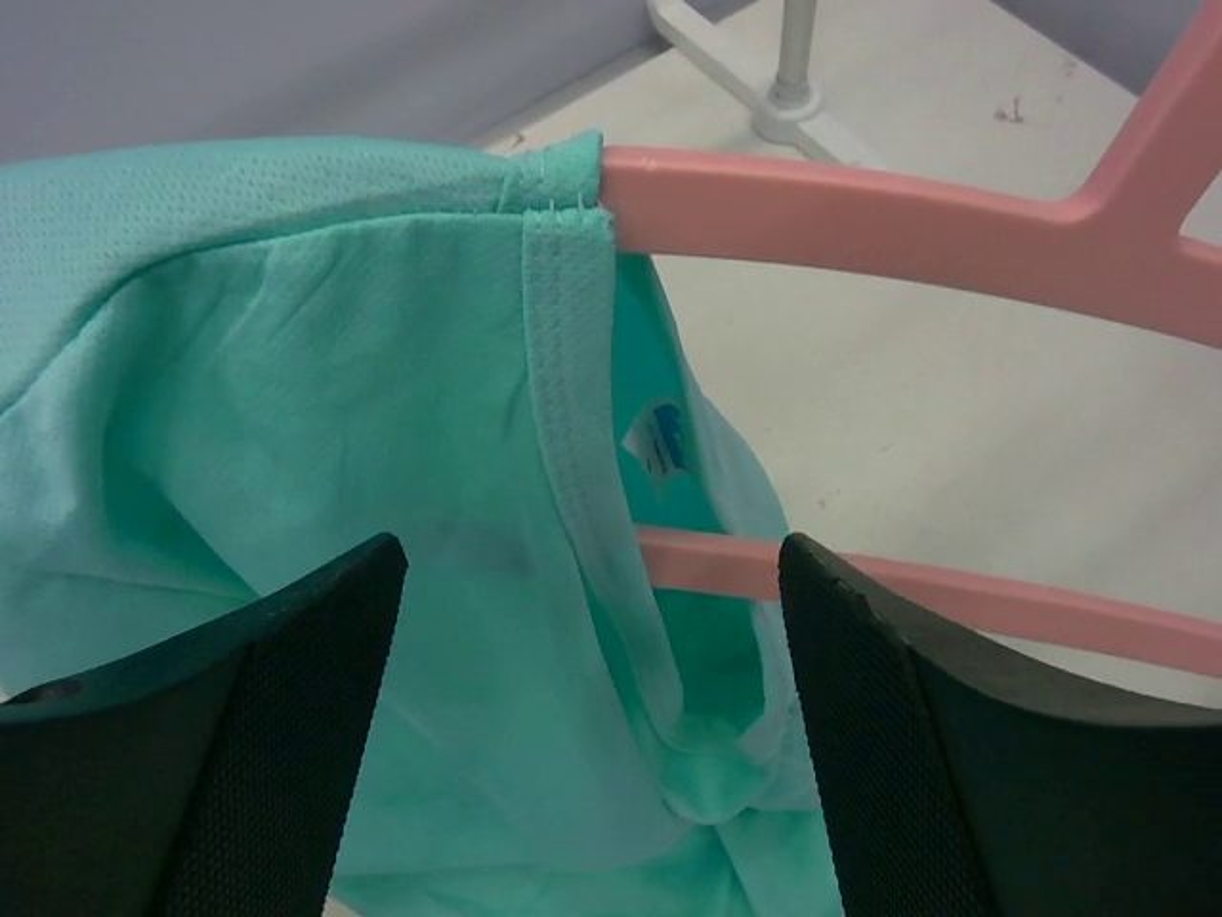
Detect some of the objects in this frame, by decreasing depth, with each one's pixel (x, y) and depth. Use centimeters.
- white metal stand: [785, 106]; 62.4 cm
- pink plastic chair: [1116, 249]; 12.1 cm

